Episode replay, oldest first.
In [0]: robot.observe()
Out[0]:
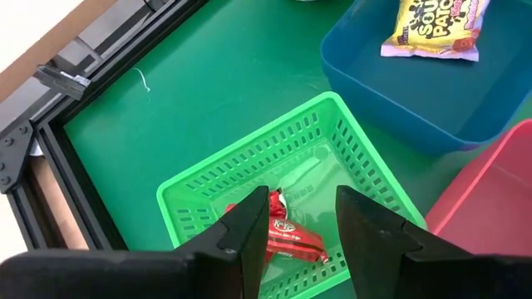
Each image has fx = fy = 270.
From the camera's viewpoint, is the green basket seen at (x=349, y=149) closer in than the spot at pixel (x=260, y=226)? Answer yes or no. no
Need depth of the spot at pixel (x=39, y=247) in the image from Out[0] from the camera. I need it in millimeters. 258 mm
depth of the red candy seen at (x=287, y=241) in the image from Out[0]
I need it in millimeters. 191 mm
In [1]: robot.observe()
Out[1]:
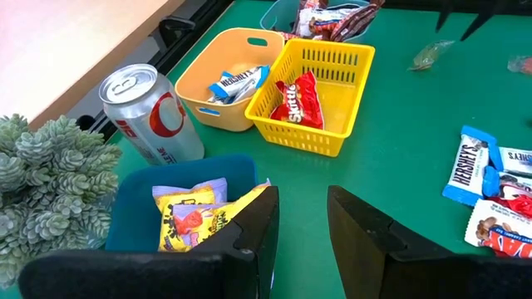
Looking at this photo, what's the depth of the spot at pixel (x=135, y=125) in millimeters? 241 mm
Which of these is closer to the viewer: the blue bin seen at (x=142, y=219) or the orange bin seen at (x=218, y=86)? the blue bin
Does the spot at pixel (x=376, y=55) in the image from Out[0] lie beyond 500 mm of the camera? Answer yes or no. no
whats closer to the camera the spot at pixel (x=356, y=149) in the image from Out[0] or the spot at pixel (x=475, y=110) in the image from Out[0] the spot at pixel (x=356, y=149) in the image from Out[0]
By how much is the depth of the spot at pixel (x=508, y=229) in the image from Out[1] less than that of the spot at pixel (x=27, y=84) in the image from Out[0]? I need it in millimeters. 115 mm
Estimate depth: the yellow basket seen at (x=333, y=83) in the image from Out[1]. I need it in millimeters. 379 mm
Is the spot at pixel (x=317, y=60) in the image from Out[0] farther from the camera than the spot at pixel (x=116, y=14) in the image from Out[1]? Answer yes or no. no
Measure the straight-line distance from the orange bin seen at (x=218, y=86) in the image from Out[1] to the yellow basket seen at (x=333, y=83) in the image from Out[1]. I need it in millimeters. 161 mm
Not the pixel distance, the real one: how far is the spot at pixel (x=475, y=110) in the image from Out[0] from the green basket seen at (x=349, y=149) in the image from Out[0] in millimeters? 117 mm
